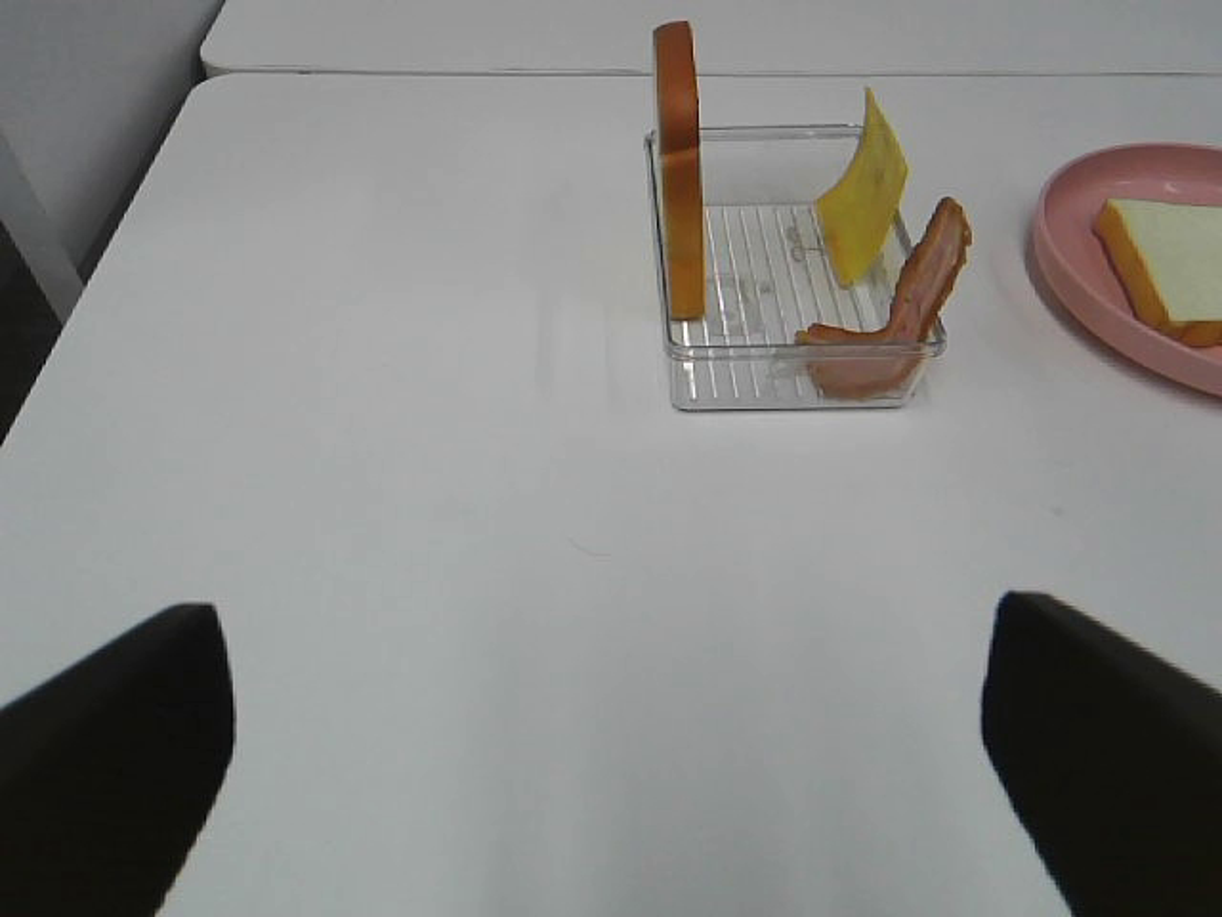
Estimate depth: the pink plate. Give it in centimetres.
54.5 cm
